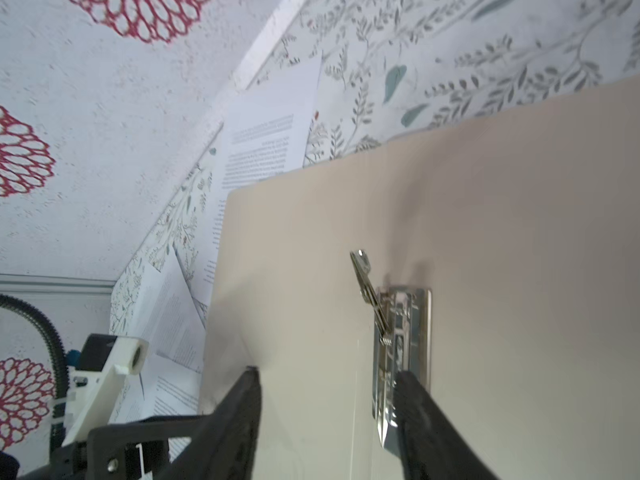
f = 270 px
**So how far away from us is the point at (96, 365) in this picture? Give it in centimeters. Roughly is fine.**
Looks like 25cm.

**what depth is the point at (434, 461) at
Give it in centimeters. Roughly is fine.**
About 6cm from the camera.

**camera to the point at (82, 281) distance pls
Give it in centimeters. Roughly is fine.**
That's 75cm.

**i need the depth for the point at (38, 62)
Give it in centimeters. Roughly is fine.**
Depth: 35cm.

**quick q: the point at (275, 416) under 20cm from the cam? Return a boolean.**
False

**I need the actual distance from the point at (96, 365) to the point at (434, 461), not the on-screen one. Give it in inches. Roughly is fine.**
My estimate is 12in.

